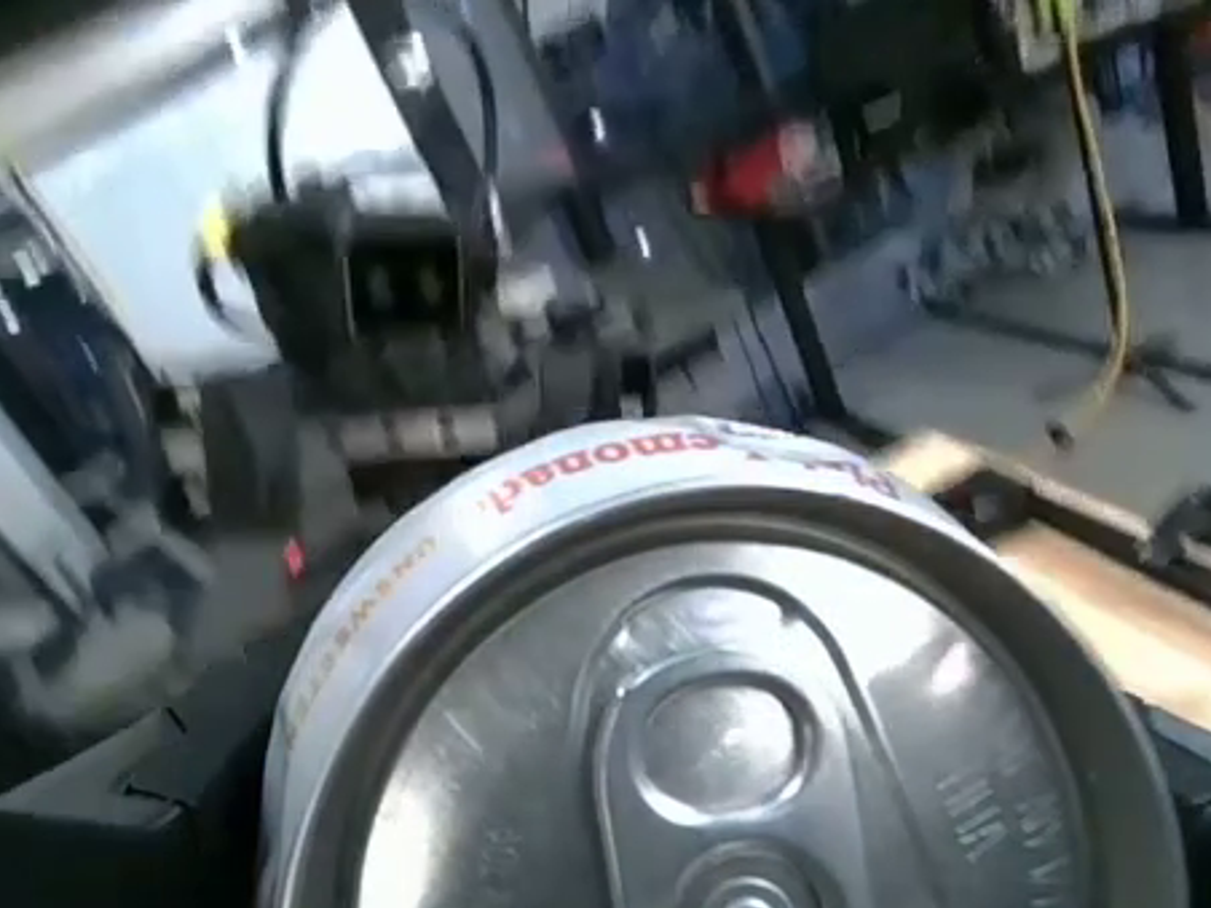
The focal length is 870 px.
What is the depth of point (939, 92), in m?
2.289
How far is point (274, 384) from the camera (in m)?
0.289
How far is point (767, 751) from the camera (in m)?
0.066
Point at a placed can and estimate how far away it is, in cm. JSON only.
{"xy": [697, 721], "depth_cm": 6.6}
